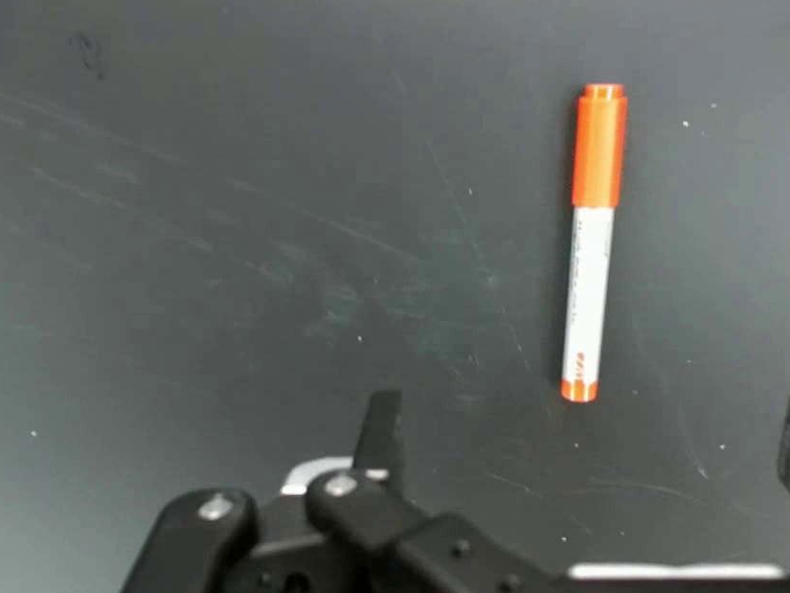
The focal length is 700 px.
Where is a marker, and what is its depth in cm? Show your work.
Position in the image: (601, 102)
Endpoints: (581, 401), (604, 84)
Apparent span = √((604 - 581)² + (401 - 84)²) = 318 px
Real span ≈ 13.8 cm
Depth = focal length · real span / apparent span = 700 · 13.8 / 318 = 30.4 cm
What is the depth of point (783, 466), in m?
0.162
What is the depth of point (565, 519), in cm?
37.0
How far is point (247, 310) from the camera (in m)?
0.339
